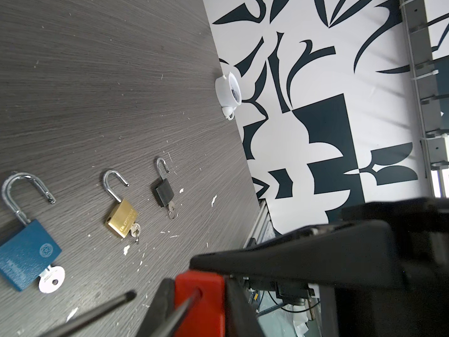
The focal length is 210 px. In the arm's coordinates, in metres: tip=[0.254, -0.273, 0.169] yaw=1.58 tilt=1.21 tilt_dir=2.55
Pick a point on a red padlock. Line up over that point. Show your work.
Red padlock: pixel (198, 314)
Spot straight below the gripper: (41, 285)
Offset right in the picture ≈ -0.008 m, after correcting for the viewing angle (in raw pixels, the point is right of the landing spot)
Offset up in the picture ≈ -0.006 m
Picture right, in the arm's axes = (cos(yaw), sin(yaw)) = (cos(1.58), sin(1.58)) = (-0.009, 1.000)
Picture up, in the arm's axes = (-sin(yaw), cos(yaw)) = (-1.000, -0.009)
Move = offset right * picture right + offset up * picture up = -0.008 * (-0.009, 1.000) + (-0.006) * (-1.000, -0.009) = (0.006, -0.008) m
New position = tip + move = (0.254, -0.273) + (0.006, -0.008) = (0.260, -0.281) m
Distance to move = sqrt(0.006^2 + (-0.008)^2) = 0.010 m
Lined up before the move (within 0.02 m)? 0.010 < 0.02, so yes
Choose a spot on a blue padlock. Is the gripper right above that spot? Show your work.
Blue padlock: pixel (23, 255)
Spot straight below the gripper: (41, 285)
Offset right in the picture ≈ -0.020 m
Offset up in the picture ≈ 0.020 m
Picture right, in the arm's axes = (cos(yaw), sin(yaw)) = (cos(1.58), sin(1.58)) = (-0.009, 1.000)
Picture up, in the arm's axes = (-sin(yaw), cos(yaw)) = (-1.000, -0.009)
Move = offset right * picture right + offset up * picture up = -0.020 * (-0.009, 1.000) + 0.020 * (-1.000, -0.009) = (-0.020, -0.020) m
New position = tip + move = (0.254, -0.273) + (-0.020, -0.020) = (0.234, -0.293) m
Distance to move = sqrt((-0.020)^2 + (-0.020)^2) = 0.028 m
Lined up (within 0.02 m)? 0.028 >= 0.02, so no
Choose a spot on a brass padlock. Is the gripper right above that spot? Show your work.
Brass padlock: pixel (121, 223)
Spot straight below the gripper: (41, 285)
Offset right in the picture ≈ 0.066 m
Offset up in the picture ≈ 0.056 m
Picture right, in the arm's axes = (cos(yaw), sin(yaw)) = (cos(1.58), sin(1.58)) = (-0.009, 1.000)
Picture up, in the arm's axes = (-sin(yaw), cos(yaw)) = (-1.000, -0.009)
Move = offset right * picture right + offset up * picture up = 0.066 * (-0.009, 1.000) + 0.056 * (-1.000, -0.009) = (-0.057, 0.065) m
New position = tip + move = (0.254, -0.273) + (-0.057, 0.065) = (0.197, -0.208) m
Distance to move = sqrt((-0.057)^2 + 0.065^2) = 0.086 m
Lined up (within 0.02 m)? 0.086 >= 0.02, so no
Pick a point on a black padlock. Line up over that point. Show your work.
Black padlock: pixel (162, 193)
Spot straight below the gripper: (41, 285)
Offset right in the picture ≈ 0.127 m
Offset up in the picture ≈ 0.106 m
Picture right, in the arm's axes = (cos(yaw), sin(yaw)) = (cos(1.58), sin(1.58)) = (-0.009, 1.000)
Picture up, in the arm's axes = (-sin(yaw), cos(yaw)) = (-1.000, -0.009)
Move = offset right * picture right + offset up * picture up = 0.127 * (-0.009, 1.000) + 0.106 * (-1.000, -0.009) = (-0.107, 0.126) m
New position = tip + move = (0.254, -0.273) + (-0.107, 0.126) = (0.147, -0.147) m
Distance to move = sqrt((-0.107)^2 + 0.126^2) = 0.165 m
Lined up before the move (within 0.02 m)? 0.165 >= 0.02, so no
